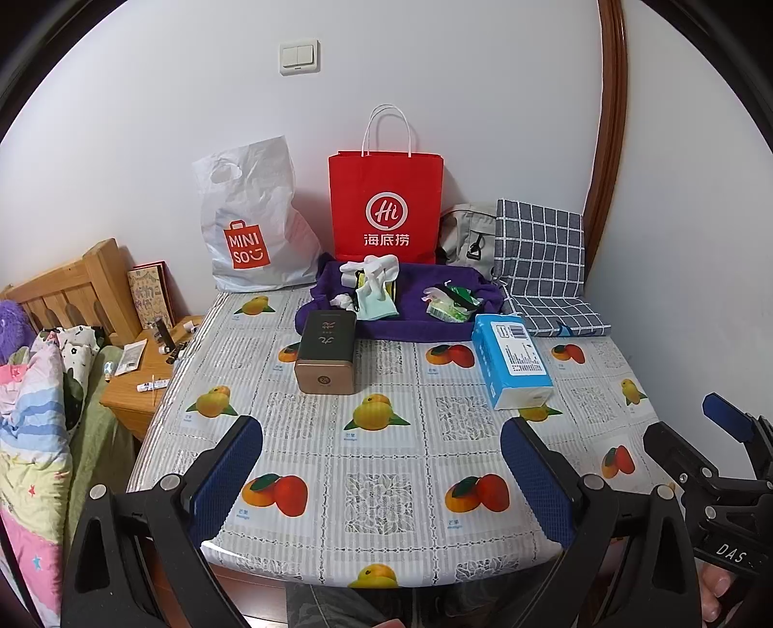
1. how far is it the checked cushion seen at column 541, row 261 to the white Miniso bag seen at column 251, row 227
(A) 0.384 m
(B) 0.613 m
B
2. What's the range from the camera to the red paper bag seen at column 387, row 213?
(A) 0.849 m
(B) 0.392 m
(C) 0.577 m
C
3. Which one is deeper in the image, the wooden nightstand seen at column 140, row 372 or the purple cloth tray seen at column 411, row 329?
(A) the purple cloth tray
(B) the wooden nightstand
B
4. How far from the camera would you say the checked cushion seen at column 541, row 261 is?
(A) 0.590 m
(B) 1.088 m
A
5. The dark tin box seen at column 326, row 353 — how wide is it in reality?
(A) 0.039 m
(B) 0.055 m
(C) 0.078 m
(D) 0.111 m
C
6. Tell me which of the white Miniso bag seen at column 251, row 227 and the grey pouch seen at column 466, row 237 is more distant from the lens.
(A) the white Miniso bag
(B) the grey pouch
B
